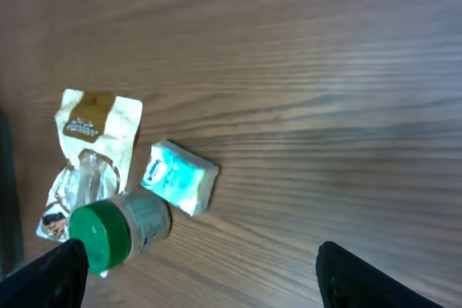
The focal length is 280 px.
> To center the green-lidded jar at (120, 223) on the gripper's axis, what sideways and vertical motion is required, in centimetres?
8.3 centimetres to the left, 9.6 centimetres down
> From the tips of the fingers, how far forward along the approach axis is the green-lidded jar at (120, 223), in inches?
5.3 inches
